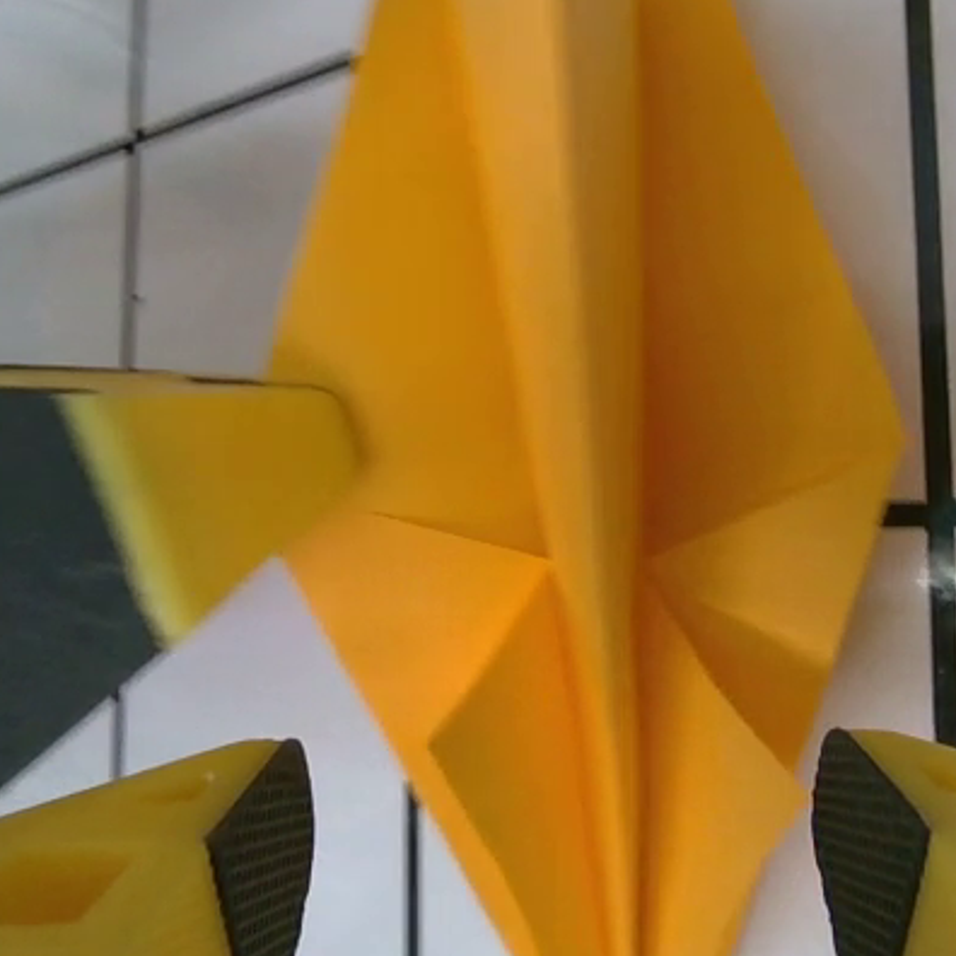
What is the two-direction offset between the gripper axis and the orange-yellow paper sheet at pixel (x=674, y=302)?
right: 0.7 in; up: 0.9 in
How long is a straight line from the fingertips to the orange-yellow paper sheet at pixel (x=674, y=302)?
3.3 in
